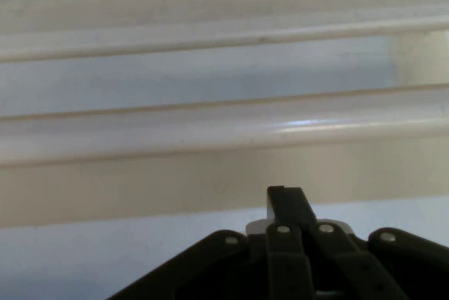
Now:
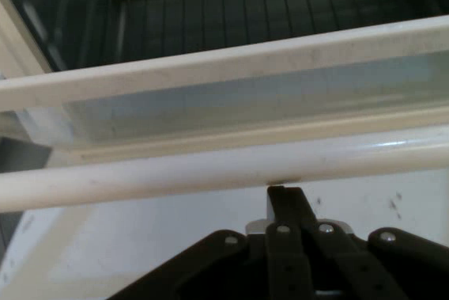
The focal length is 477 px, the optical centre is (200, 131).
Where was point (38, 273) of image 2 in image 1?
out of view
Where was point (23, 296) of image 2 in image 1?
out of view
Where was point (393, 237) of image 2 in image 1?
on the gripper
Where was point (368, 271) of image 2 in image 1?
on the gripper
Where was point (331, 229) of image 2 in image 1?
on the gripper
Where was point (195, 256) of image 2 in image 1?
on the gripper
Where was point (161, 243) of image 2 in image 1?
out of view
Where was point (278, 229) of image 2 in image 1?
on the gripper
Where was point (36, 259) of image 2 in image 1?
out of view
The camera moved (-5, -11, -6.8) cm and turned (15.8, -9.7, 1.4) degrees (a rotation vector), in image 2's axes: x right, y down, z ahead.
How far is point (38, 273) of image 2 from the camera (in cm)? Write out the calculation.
Match in image 1: out of view, so can't triangulate
Estimated depth ~ 45.3 cm
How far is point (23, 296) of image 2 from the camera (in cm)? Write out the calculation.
Match in image 1: out of view, so can't triangulate
Estimated depth ~ 44.2 cm
